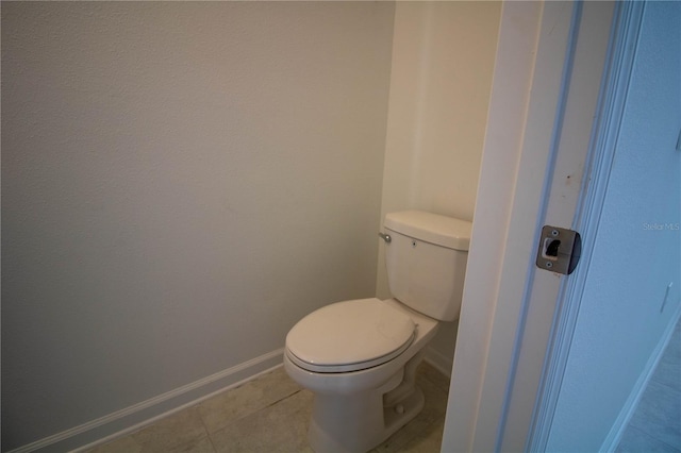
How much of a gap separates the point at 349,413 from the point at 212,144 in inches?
40.7

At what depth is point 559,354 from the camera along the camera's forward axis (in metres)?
0.36

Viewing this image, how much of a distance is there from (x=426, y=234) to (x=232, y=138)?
2.56ft

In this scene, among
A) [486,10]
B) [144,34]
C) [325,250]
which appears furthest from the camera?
[325,250]

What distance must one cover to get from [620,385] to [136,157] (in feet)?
5.45

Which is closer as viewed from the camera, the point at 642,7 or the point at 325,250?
the point at 642,7

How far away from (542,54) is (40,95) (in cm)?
113

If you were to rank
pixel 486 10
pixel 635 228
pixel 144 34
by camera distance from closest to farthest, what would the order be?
pixel 635 228 → pixel 144 34 → pixel 486 10

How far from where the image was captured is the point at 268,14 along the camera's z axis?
1.02 metres

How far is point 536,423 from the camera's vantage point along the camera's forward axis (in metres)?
0.40

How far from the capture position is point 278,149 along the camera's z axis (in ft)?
3.75

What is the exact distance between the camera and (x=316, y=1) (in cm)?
109

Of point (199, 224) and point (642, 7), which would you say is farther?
point (199, 224)

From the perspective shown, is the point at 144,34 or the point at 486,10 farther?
the point at 486,10

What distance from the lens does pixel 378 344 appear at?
89 cm

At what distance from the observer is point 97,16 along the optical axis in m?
0.78

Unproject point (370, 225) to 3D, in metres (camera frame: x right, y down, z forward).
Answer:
(0.16, 0.00, 1.50)

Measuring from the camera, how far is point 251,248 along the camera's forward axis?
3.86 feet

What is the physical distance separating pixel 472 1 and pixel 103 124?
130cm

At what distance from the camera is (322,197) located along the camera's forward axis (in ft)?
4.28

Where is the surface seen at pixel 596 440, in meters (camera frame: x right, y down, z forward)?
(0.71, 0.60, 0.79)

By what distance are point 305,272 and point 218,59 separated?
91 cm

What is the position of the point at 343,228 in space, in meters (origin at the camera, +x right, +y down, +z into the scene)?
(0.01, 0.01, 1.41)
